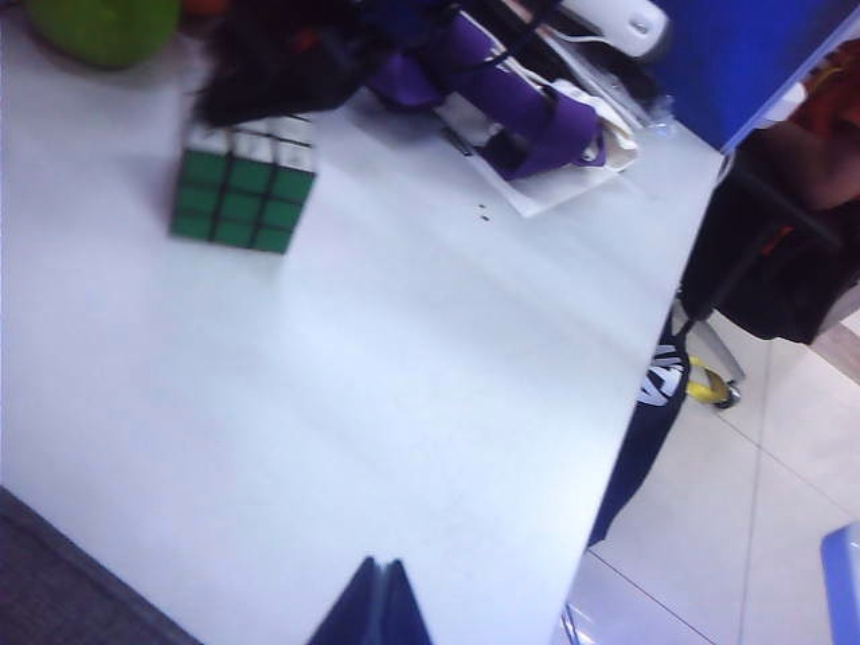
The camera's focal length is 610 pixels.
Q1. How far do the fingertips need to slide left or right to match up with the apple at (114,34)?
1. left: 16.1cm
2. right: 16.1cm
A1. 1

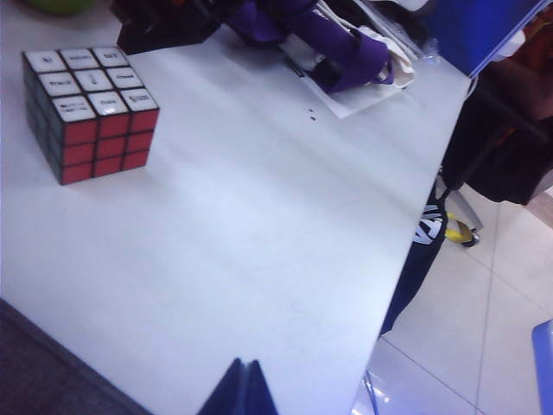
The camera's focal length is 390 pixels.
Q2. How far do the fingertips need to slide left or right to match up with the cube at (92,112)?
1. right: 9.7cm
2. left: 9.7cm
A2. 2

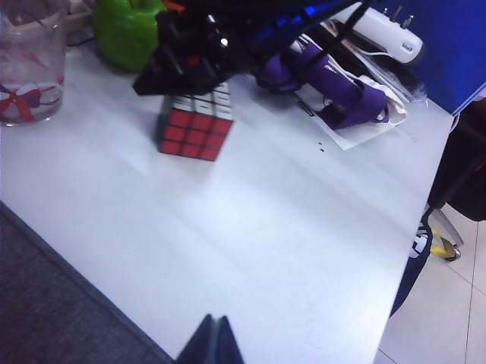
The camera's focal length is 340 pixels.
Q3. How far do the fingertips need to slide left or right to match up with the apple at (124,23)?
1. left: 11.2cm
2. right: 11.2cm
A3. 1

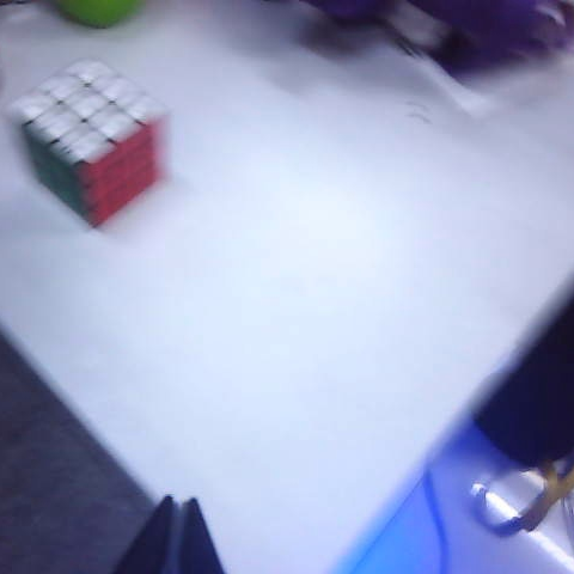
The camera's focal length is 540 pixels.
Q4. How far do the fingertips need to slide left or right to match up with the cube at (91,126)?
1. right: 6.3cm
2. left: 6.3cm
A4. 2

